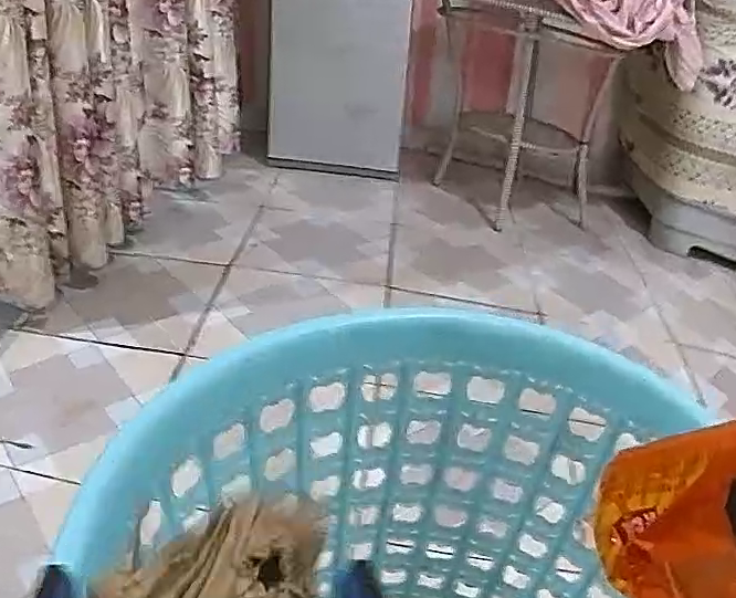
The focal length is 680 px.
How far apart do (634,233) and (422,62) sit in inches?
29.79

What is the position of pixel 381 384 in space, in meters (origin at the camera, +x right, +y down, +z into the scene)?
(0.006, 0.035, 0.282)

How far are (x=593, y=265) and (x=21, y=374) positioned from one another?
4.082ft

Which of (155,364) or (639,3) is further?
(639,3)

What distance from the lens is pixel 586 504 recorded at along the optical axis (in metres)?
0.287

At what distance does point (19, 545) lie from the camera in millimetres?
701

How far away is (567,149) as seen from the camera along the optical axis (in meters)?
1.699

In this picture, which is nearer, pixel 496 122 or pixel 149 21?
pixel 149 21

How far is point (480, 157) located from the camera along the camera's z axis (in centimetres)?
197.8

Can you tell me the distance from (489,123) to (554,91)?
0.286 metres

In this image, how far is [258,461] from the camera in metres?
0.257

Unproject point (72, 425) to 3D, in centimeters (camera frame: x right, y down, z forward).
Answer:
(-41.5, 17.3, 88.9)

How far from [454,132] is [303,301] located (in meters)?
0.790

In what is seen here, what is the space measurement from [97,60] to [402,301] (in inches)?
27.40

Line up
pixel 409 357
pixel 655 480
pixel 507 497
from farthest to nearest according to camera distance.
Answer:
pixel 507 497 → pixel 409 357 → pixel 655 480

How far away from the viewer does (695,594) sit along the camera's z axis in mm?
151

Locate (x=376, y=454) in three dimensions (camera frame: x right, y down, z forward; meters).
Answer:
(0.005, 0.068, 0.296)

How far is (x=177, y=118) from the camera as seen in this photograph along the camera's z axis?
1.381 m

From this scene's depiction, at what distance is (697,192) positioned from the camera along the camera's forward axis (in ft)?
5.298

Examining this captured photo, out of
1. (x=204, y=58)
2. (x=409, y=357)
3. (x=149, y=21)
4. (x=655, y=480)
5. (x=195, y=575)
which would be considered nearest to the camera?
(x=195, y=575)

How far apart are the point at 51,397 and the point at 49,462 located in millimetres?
141

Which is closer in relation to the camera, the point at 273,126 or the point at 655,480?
the point at 655,480

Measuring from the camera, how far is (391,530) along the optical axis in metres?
0.320
